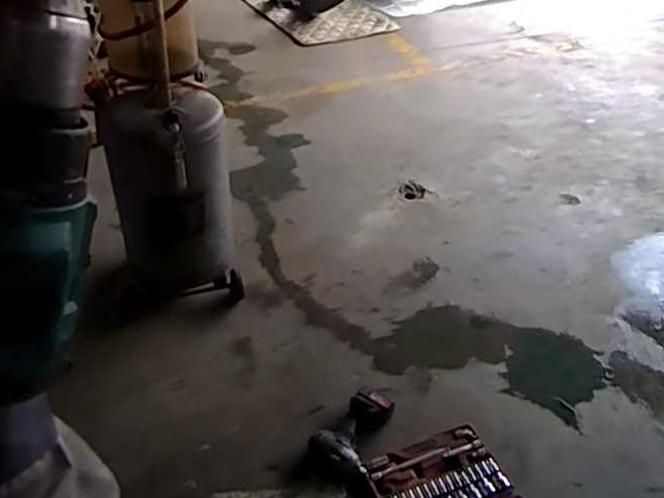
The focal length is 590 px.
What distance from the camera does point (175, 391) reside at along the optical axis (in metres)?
1.90

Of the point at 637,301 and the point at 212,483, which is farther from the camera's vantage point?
the point at 637,301

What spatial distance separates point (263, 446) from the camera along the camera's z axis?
1751mm

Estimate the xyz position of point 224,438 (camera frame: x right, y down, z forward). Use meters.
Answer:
(-0.324, 0.572, 1.779)

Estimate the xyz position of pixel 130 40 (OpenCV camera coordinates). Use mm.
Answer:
(-563, -581, 1664)

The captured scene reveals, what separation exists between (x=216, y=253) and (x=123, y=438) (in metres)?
0.71

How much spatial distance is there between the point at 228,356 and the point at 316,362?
0.30 meters

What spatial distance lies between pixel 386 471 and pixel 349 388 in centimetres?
33.1

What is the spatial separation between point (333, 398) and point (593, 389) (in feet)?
2.95

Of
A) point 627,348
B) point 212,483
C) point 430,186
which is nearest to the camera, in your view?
point 212,483

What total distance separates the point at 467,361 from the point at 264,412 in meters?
0.71

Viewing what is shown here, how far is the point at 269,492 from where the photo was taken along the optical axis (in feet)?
5.37

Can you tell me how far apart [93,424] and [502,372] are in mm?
1308

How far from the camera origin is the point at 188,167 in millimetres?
1849

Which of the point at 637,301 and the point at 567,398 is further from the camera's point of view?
the point at 637,301

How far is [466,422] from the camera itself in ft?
5.83

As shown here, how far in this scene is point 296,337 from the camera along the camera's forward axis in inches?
83.28

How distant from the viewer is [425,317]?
2215mm

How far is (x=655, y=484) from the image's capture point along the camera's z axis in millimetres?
1699

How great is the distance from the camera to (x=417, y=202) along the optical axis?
9.154 ft

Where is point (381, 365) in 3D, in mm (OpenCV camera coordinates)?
(172, 403, 2038)

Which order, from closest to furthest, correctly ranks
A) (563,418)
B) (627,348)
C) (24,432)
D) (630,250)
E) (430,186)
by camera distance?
1. (24,432)
2. (563,418)
3. (627,348)
4. (630,250)
5. (430,186)

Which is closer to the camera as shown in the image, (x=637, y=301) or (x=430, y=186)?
(x=637, y=301)
